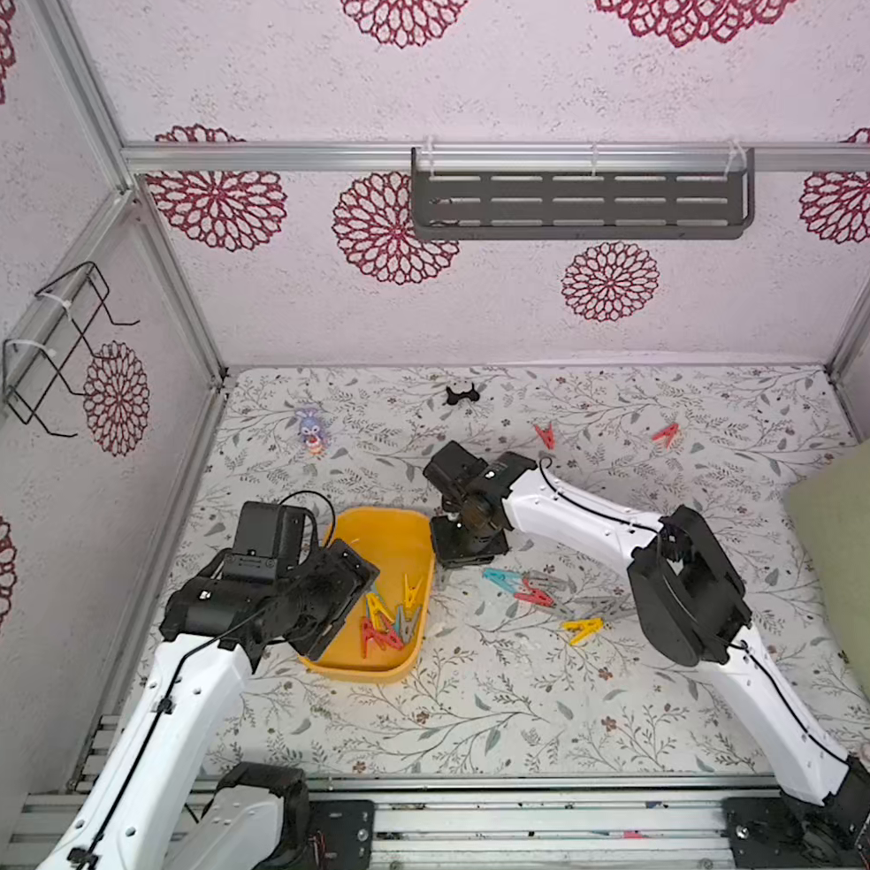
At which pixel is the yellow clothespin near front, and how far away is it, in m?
(582, 629), 0.913 m
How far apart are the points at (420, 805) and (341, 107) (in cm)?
91.5
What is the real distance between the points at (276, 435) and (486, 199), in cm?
54.2
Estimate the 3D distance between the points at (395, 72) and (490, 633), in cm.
77.1
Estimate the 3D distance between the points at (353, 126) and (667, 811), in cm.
98.6
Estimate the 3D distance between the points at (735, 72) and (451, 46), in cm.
38.1
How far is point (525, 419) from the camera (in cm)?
116.1
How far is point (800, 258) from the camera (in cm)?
112.1
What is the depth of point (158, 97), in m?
0.899
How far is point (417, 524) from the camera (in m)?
0.956
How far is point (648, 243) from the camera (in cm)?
109.6
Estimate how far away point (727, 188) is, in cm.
95.2
